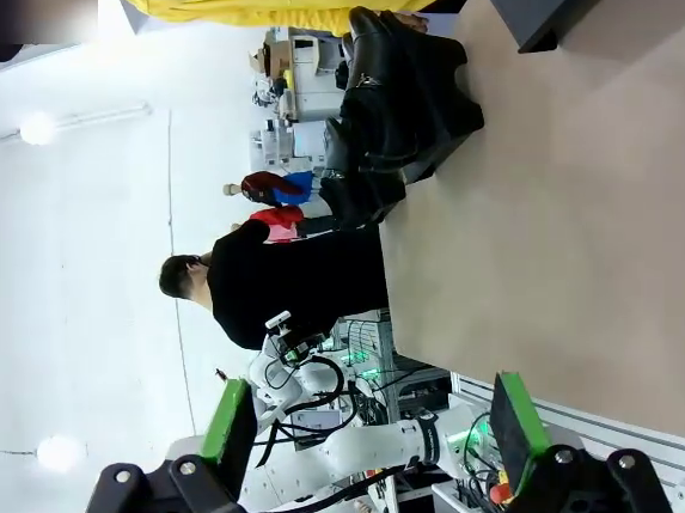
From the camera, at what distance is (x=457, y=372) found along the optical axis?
790 millimetres

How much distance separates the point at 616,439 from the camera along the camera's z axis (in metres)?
0.513

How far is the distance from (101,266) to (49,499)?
317.6 centimetres

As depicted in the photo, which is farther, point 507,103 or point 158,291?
point 158,291

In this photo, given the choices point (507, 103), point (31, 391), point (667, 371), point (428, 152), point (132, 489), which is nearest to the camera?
point (132, 489)

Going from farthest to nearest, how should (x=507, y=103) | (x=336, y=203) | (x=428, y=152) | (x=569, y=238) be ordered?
(x=336, y=203), (x=428, y=152), (x=507, y=103), (x=569, y=238)

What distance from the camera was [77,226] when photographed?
15.117 ft

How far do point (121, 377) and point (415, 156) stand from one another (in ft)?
16.369

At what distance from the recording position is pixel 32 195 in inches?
176.24

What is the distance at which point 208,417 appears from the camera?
187.33 inches

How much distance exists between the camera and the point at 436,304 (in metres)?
0.878

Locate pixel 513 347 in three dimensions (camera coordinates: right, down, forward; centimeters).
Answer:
(24.7, 13.1, 58.4)

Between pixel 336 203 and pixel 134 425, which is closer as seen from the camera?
pixel 336 203

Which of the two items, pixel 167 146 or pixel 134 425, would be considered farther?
pixel 167 146

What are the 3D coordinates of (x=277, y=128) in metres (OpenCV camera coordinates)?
(-0.794, -1.564, 5.108)

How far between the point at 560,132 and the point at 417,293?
614 millimetres

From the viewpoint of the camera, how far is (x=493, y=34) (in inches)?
20.72

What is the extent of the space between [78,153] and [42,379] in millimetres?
2843

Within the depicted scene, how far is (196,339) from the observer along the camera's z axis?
4861mm

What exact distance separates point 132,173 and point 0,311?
247.9cm

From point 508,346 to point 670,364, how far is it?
305 millimetres

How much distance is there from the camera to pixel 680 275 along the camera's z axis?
0.285 metres

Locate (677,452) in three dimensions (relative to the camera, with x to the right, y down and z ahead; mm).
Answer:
(423, 247, 389)
